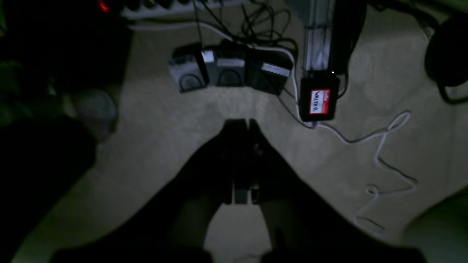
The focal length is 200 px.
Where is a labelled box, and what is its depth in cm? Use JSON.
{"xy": [319, 100], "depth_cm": 58.5}
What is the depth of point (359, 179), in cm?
88.8
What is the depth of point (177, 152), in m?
0.825
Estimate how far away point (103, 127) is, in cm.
71.7
